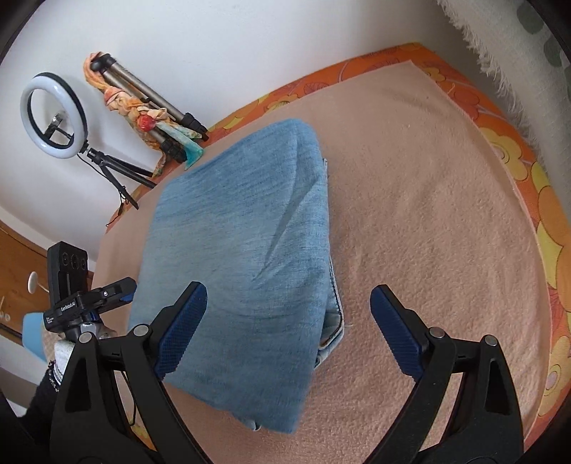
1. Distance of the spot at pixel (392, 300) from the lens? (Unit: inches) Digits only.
3.5
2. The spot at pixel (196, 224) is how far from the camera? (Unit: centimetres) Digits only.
21.5
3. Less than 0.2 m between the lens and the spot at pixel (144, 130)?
Nope
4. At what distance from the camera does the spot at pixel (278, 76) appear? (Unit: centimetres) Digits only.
33.0
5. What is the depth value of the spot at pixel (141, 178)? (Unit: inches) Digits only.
17.1
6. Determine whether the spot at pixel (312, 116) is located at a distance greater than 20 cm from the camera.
Yep
